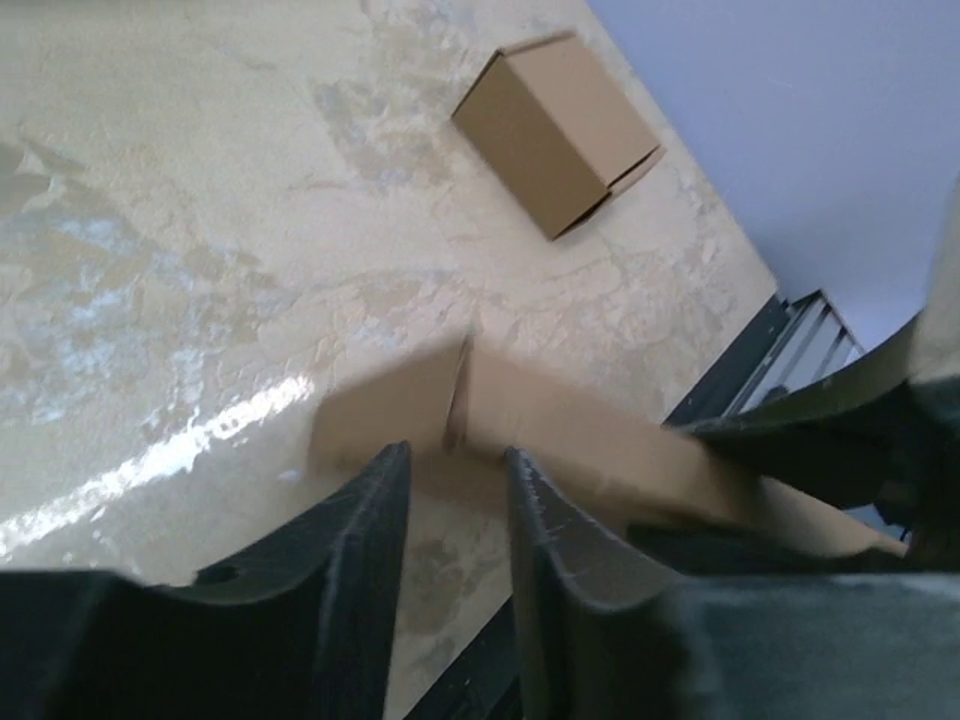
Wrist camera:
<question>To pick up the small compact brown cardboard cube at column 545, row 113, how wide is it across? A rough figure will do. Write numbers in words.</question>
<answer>four inches</answer>
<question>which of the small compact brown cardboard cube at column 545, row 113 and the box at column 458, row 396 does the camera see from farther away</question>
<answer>the small compact brown cardboard cube</answer>
